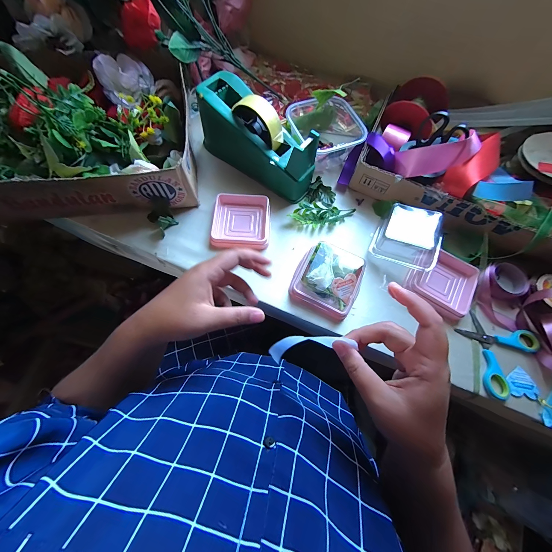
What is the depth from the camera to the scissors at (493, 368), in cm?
35.4
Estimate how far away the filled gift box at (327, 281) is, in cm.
35.8
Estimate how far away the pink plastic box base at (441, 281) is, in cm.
37.7
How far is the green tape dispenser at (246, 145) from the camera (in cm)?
39.8
